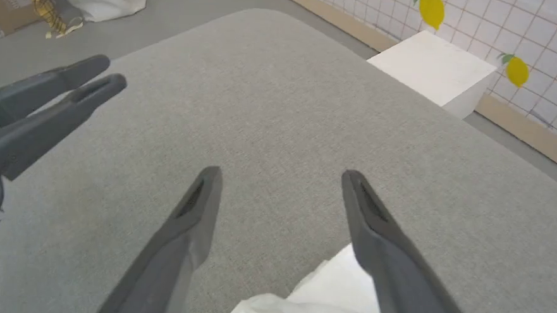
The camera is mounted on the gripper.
- How far is pixel <526, 90> from me, looking through this camera? (Unit: cm) No need to be exact. Don't use digits.
- Seventy-two centimetres
- How far is pixel <502, 126> from me, looking through this camera? (Unit: cm) No need to be exact. Don't use digits.
- Eighty-one centimetres
- How far is pixel <374, 203> from me, looking through this camera? (Unit: cm) No need to be exact. Don't use digits.
- Nine centimetres
- How far is pixel <452, 254> from me, looking through this camera? (Unit: cm) No need to be exact. Don't use digits.
- Twenty-five centimetres
